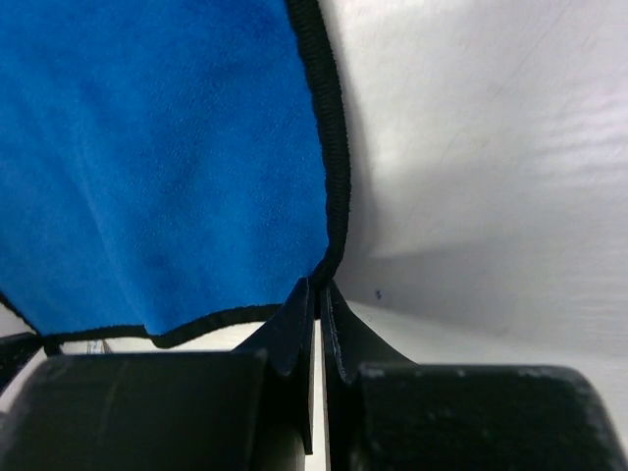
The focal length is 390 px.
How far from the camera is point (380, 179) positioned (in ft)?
0.399

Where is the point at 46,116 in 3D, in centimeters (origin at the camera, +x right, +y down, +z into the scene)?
(-11.3, -5.1, 15.6)

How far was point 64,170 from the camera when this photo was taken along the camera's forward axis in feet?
0.563

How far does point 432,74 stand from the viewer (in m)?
0.102

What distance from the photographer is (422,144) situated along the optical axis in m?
0.112

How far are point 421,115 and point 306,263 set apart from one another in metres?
0.066

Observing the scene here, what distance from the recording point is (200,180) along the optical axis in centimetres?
14.4

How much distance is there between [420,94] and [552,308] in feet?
0.255

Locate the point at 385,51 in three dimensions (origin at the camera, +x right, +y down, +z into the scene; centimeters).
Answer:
(1.7, -5.1, 10.4)

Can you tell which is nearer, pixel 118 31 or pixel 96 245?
pixel 118 31

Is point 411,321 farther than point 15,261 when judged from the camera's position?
No

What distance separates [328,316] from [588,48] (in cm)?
8.9

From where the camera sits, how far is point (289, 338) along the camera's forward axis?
0.088 m

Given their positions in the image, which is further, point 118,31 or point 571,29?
point 118,31

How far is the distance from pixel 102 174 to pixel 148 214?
0.024 meters

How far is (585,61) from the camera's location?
0.088 m

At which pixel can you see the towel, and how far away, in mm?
(158,147), 140 mm

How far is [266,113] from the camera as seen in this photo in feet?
0.407
